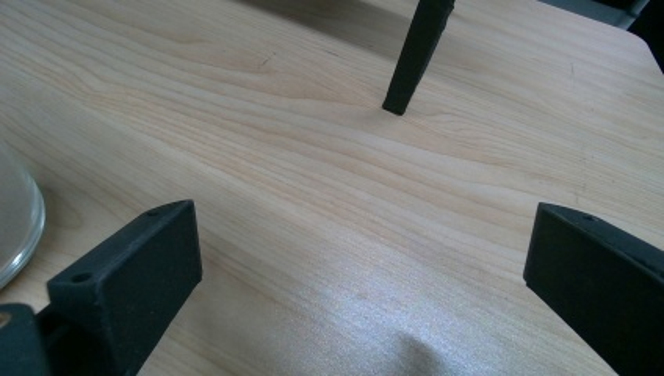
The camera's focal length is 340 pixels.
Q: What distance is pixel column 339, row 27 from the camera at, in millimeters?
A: 351 millimeters
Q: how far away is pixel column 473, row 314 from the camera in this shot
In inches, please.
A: 6.5 inches
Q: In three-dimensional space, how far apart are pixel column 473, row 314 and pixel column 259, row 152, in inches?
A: 5.8 inches
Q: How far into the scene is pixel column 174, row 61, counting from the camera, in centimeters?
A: 25.8 centimeters
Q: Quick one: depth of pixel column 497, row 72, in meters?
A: 0.346 meters
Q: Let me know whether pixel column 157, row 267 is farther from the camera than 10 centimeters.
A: no
